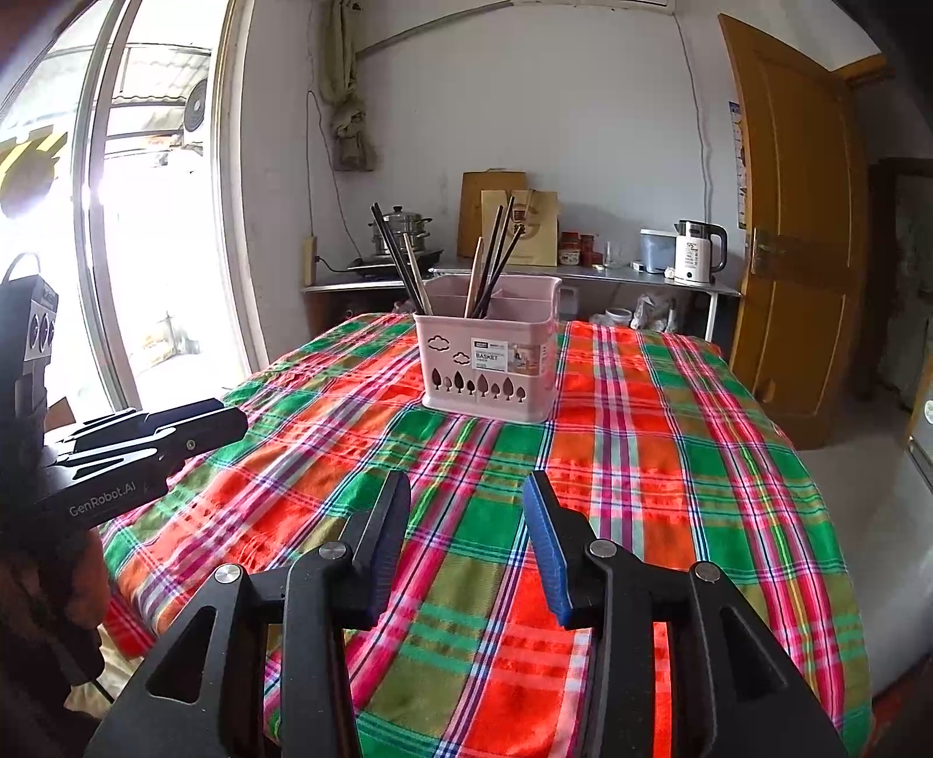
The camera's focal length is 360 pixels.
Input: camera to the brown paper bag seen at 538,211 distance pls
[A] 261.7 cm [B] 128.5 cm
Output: [B] 128.5 cm
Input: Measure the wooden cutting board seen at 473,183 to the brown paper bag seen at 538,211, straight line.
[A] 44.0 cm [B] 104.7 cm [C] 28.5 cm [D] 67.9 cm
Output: [A] 44.0 cm
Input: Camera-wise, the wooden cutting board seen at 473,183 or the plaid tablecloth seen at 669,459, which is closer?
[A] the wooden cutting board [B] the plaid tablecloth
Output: [B] the plaid tablecloth
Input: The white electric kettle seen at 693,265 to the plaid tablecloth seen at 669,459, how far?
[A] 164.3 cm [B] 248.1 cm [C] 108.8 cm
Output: [C] 108.8 cm
